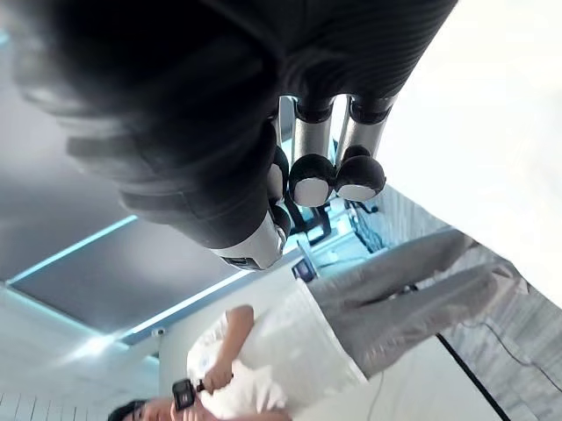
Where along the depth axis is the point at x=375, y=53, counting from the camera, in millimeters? Estimated at 72 mm.
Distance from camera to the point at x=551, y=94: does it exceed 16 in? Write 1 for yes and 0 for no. 0
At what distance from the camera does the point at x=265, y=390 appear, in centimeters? Its depth is about 80.6 cm.
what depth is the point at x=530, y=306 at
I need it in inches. That's 43.3 in.
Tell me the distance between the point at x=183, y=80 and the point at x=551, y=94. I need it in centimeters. Somewhere around 25.5 cm.
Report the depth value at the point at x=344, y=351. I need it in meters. Looks like 0.829 m.
